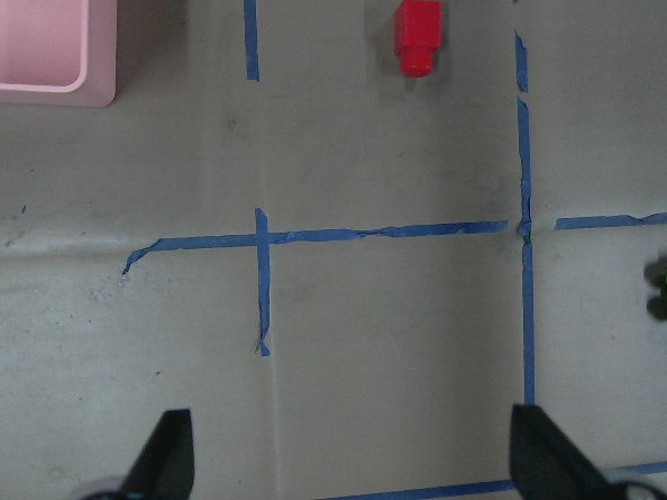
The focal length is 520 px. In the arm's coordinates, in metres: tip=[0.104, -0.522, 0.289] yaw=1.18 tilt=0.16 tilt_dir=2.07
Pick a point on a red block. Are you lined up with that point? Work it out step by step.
Red block: pixel (418, 17)
Going straight down, the gripper lands at: (290, 302)
Error right in the image ≈ 0.103 m
Error up in the image ≈ 0.232 m
Image right, in the arm's axes = (cos(yaw), sin(yaw)) = (cos(1.18), sin(1.18)) = (0.381, 0.925)
Image up, in the arm's axes = (-sin(yaw), cos(yaw)) = (-0.925, 0.381)
Move = error right × image right + error up × image up = 0.103 × (0.381, 0.925) + 0.232 × (-0.925, 0.381) = (-0.175, 0.184) m
Target = tip + move = (0.104, -0.522) + (-0.175, 0.184) = (-0.071, -0.338) m
Distance to move = √((-0.175)² + 0.184²) = 0.254 m
Lined up (within 0.02 m)? 0.254 ≥ 0.02, so no
